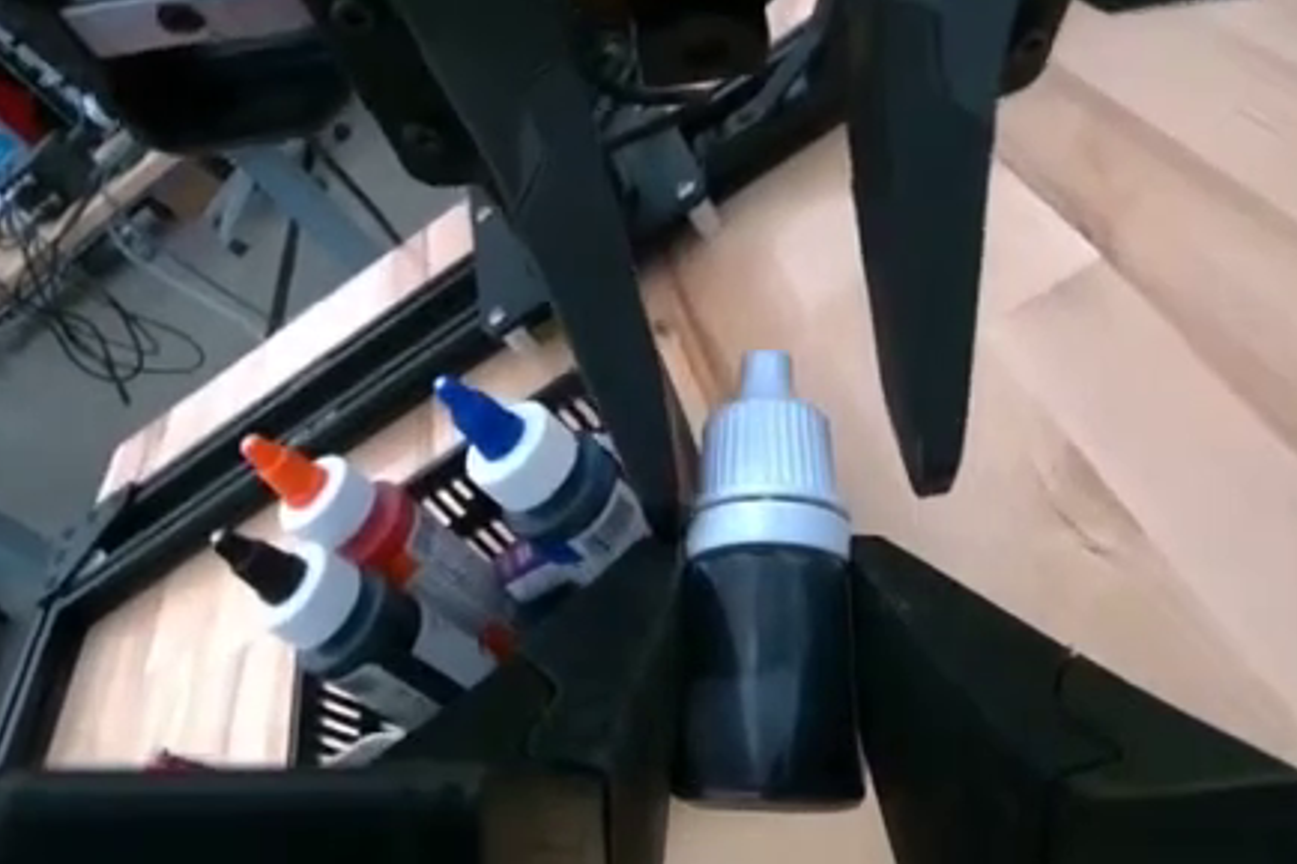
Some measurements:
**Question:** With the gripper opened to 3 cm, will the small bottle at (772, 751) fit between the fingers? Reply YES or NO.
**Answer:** YES

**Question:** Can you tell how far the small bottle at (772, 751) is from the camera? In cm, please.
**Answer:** Its depth is about 9.0 cm.

